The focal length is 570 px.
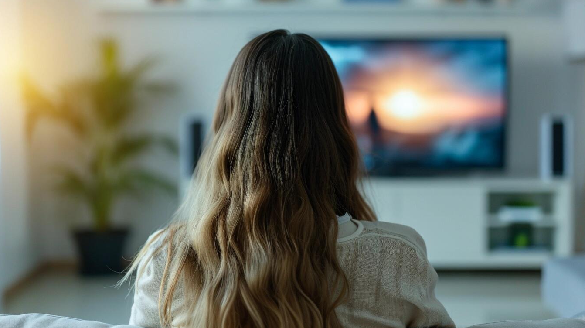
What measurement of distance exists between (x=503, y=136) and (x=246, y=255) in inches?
131

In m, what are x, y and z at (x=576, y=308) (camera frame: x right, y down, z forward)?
(1.00, 0.51, 2.01)

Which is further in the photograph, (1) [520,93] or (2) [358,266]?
(1) [520,93]

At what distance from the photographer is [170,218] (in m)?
3.93

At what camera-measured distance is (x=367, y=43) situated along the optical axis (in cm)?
378

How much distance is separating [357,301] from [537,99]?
11.8ft

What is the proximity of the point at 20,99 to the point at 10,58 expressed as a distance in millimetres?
280

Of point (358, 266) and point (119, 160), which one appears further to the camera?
point (119, 160)

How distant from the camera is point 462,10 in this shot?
388 cm

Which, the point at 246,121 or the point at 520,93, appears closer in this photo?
the point at 246,121

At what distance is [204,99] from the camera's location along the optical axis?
401 cm

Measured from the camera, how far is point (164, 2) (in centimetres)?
385

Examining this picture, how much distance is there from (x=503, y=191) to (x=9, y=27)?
3.37 meters

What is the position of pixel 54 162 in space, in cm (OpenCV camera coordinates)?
(-165, -1, 394)

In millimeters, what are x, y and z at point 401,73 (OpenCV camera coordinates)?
(725, -603, 3801)

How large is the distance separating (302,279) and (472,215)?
118 inches

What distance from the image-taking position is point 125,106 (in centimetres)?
373

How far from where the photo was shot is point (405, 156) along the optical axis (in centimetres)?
384

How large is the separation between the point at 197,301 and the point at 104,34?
3448mm

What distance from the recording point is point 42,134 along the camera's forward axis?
12.9ft

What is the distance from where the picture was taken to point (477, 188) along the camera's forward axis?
3.60 m
